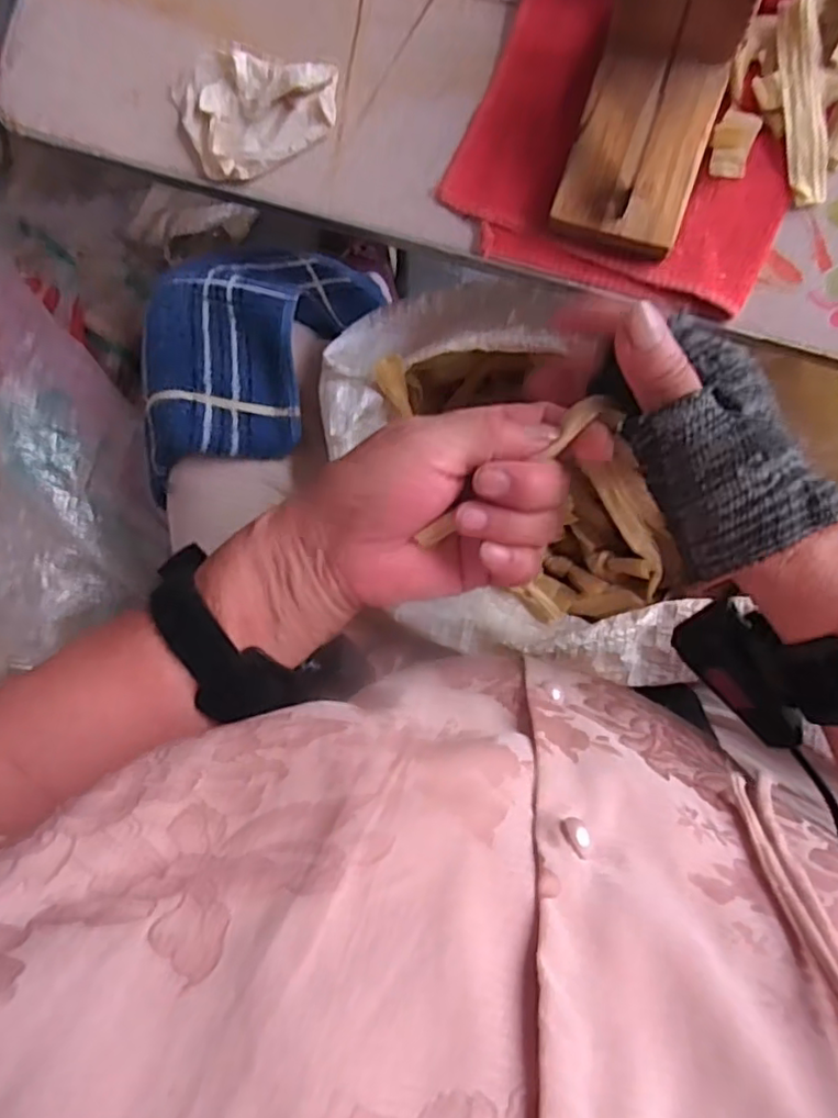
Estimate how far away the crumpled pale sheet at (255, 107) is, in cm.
35.5
